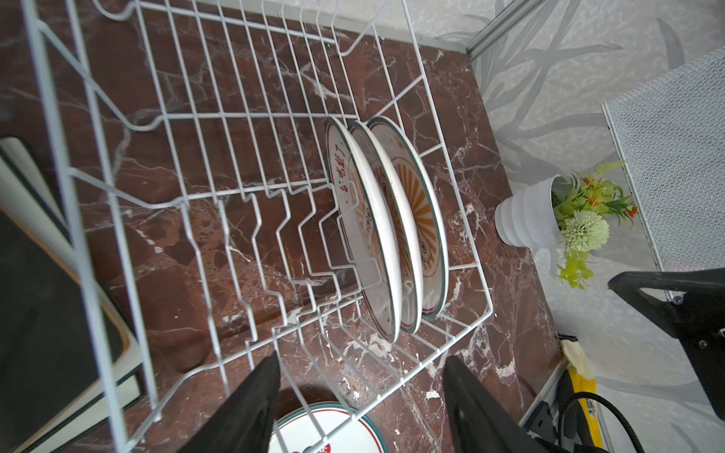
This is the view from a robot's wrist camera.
How far is the round printed plate seen at (419, 192) displaced sideways from the gripper fingers, in centimetres?
right by 4.5 cm
quick check: the round white plate seen at (386, 175) left or right of the tool tip
right
Tell me whether the jaws would still fall short of the round white plate seen at (386, 175) once pushed 6.7 cm along their axis.
yes
Approach-axis distance from fingertips to the round printed plate seen at (419, 192), please. (Unit: centimetres)
11.5 cm
Seen from my wrist camera, is the round white plate seen at (386, 175) above or below my line, and how far, in centimetres?
up by 4.0 cm
